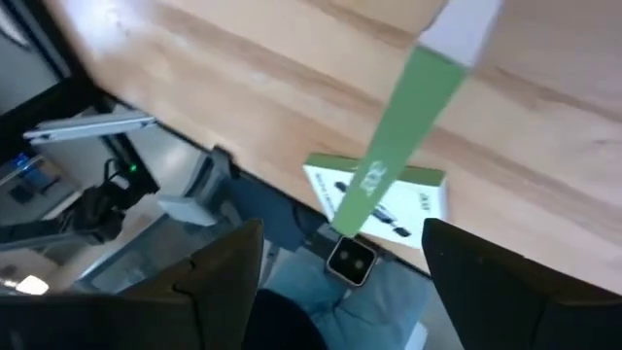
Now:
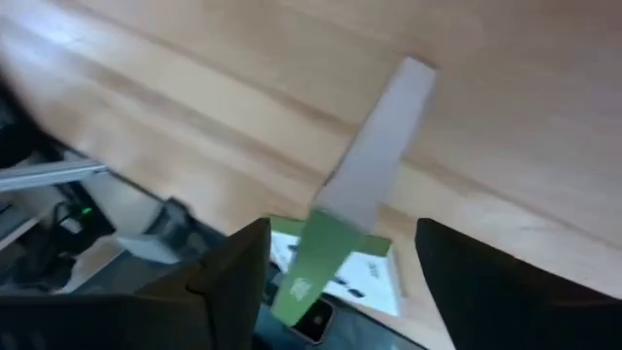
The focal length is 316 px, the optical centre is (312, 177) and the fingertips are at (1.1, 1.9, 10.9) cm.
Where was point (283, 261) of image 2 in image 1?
[329, 203]
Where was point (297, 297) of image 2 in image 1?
[368, 189]
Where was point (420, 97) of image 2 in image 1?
out of view
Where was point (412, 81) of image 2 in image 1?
out of view
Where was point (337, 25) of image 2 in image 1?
out of view
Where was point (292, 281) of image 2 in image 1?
[364, 170]
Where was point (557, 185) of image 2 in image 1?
out of view
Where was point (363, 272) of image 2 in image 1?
[414, 205]
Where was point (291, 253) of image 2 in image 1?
[338, 193]
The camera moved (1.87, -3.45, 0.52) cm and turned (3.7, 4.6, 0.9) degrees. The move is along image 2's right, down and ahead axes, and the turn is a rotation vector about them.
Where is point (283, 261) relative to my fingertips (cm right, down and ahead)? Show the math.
Same point in image 1: (329, 203)
Lens distortion: small
Without the rotation = (329, 203) rotated by (-3.7, -4.6, -0.9) degrees = (304, 224)
Disparity in y = 224 - 261 = -37 px
Pixels from centre = 224 - 177 = 47 px
Depth = (focal length · move down - pixels from centre · move ahead) / disparity = (316 · (-3.45) - 47 · 0.52) / (-37) = (-1090.2 - 24.44) / (-37) = -1114.64 / (-37) = 30.1 cm
Right of the camera = (x - centre x) · depth / focal length = (283 - 312) · 30.1 / 316 = -2.8 cm
Down from the camera = (y - centre y) · depth / focal length = (261 - 177) · 30.1 / 316 = 8.0 cm
From the fingertips = (right, down, depth) - fingertips = (-2.8, 8.0, 30.1) - (1.1, 1.9, 10.9) = (-3.9, 6.1, 19.2) cm
Between the fingers? no
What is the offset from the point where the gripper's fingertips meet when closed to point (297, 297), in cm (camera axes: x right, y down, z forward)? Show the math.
Same point in image 1: (368, 189)
Lens distortion: small
Without the rotation = (368, 189) rotated by (-3.7, -4.6, -0.9) degrees = (343, 209)
Disparity in y = 209 - 297 = -88 px
Pixels from centre = 209 - 177 = 32 px
Depth = (focal length · move down - pixels from centre · move ahead) / disparity = (316 · (-3.45) - 32 · 0.52) / (-88) = (-1090.2 - 16.64) / (-88) = -1106.84 / (-88) = 12.6 cm
Right of the camera = (x - centre x) · depth / focal length = (297 - 312) · 12.6 / 316 = -0.6 cm
Down from the camera = (y - centre y) · depth / focal length = (297 - 177) · 12.6 / 316 = 4.8 cm
From the fingertips = (right, down, depth) - fingertips = (-0.6, 4.8, 12.6) - (1.1, 1.9, 10.9) = (-1.7, 2.9, 1.7) cm
Between the fingers? no
